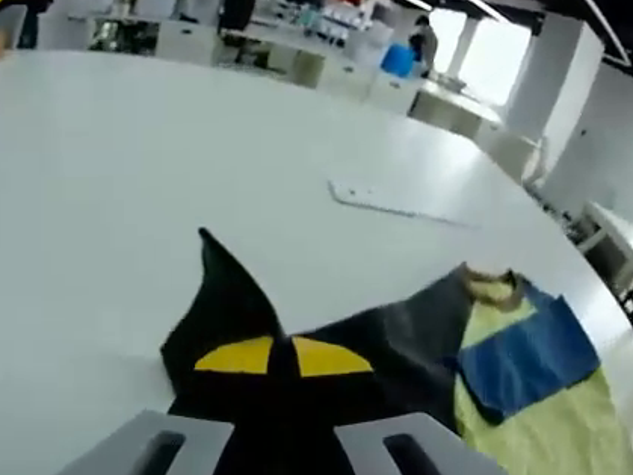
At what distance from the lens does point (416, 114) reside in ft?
11.434

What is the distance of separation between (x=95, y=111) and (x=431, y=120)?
3455 mm

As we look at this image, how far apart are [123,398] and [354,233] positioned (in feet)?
0.977

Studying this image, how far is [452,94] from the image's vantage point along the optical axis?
3126mm

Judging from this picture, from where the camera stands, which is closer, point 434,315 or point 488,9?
point 434,315

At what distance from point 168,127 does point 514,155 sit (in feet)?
11.964

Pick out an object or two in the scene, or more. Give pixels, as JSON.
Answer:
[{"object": "dark sleeve", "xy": [237, 301]}]

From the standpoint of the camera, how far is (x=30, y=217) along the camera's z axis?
21.9 centimetres

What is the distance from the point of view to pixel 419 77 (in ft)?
10.435

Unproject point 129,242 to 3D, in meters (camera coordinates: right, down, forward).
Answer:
(-0.166, 0.008, 0.252)

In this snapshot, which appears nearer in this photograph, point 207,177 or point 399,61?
point 207,177

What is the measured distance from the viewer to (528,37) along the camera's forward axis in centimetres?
355.5

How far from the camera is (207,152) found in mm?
416

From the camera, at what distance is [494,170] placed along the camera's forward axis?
911mm

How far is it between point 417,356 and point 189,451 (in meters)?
0.240

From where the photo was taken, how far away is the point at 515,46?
3.806 m

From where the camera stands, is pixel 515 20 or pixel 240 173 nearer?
pixel 240 173

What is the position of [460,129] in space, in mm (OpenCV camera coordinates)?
(1467, -1033, 2862)
